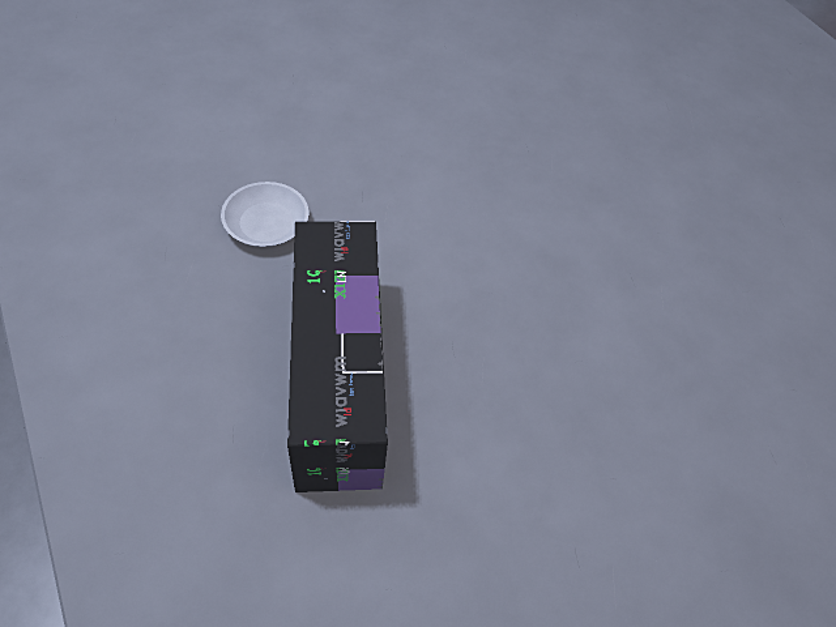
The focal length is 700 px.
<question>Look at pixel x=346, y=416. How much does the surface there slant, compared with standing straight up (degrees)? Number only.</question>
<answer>90</answer>
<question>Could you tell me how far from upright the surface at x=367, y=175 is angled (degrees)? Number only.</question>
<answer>90</answer>
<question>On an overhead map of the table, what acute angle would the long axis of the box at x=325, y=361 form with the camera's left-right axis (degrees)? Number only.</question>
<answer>86</answer>
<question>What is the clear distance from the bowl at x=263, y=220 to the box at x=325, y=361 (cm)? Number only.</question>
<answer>3.6</answer>
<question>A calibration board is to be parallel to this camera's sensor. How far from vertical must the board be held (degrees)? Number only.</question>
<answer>55</answer>
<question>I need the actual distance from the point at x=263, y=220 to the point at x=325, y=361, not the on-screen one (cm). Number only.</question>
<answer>21.5</answer>
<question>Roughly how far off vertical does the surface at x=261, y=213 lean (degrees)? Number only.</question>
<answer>90</answer>
